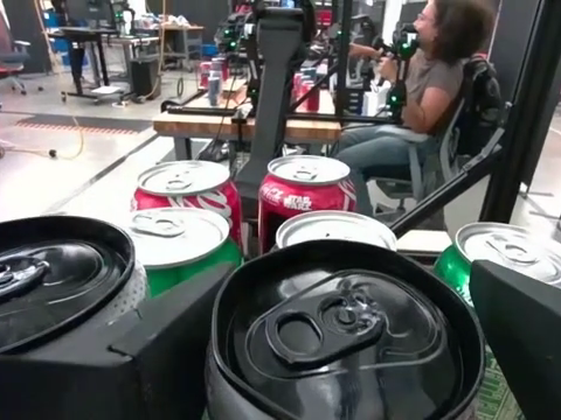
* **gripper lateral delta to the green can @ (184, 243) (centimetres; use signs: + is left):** +6.8
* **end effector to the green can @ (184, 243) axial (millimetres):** 46
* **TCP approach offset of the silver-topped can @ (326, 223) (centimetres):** 7.2
